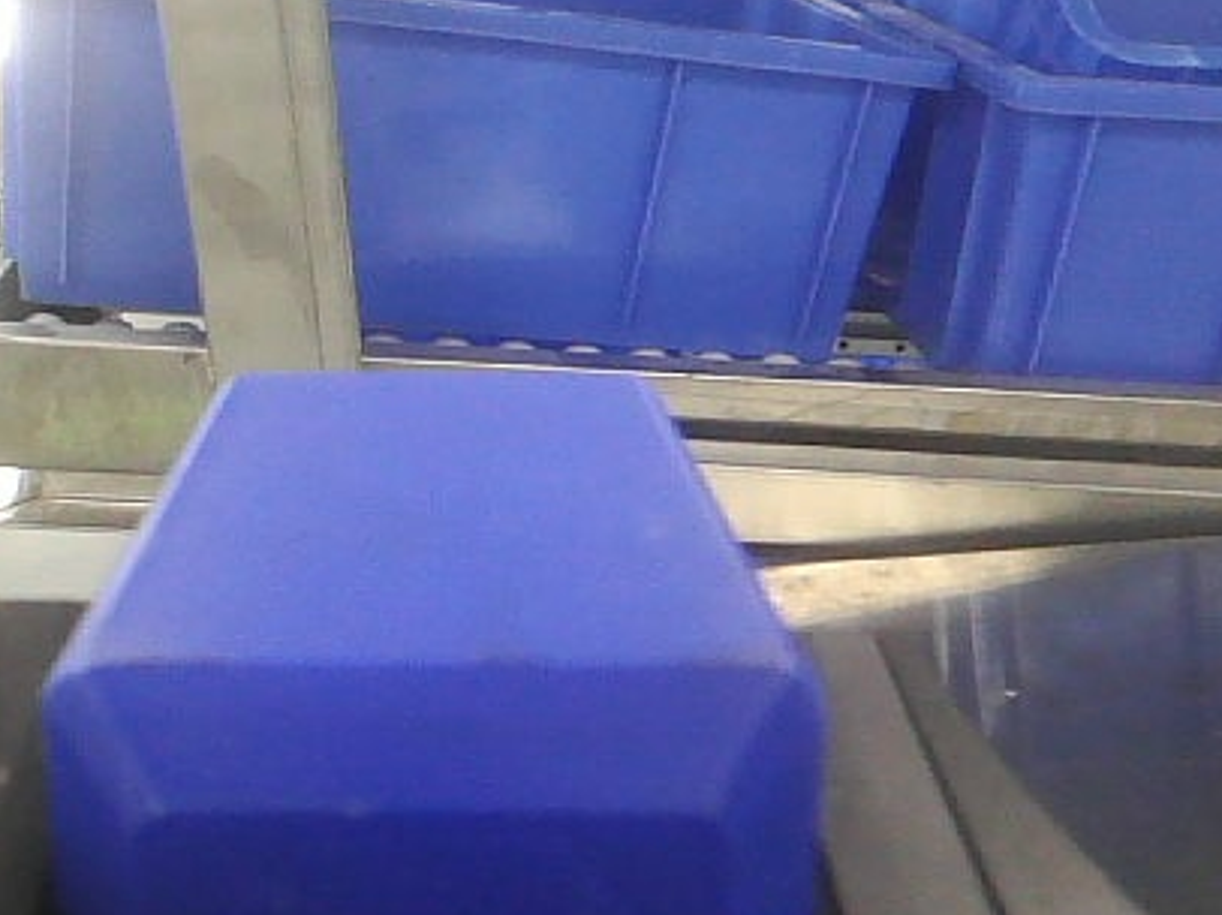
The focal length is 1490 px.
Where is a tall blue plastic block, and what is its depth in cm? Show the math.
Location: (437, 705)
Edges: (52, 781), (820, 781)
Size in pixels = 820 − 52 = 768 px
Real size ≈ 4.1 cm
Distance from the camera = focal length × real size / size in pixels = 1490 × 4.1 / 768 = 8.0 cm
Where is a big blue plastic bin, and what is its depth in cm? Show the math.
Location: (1112, 227)
Edges: (1118, 377), (1135, 82)
Size in pixels = √((1135 − 1118)² + (377 − 82)²) = 295 px
Real size ≈ 14.7 cm
Distance from the camera = focal length × real size / size in pixels = 1490 × 14.7 / 295 = 74.2 cm
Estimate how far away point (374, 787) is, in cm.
7.5
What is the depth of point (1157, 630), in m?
0.62
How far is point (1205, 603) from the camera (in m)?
0.64
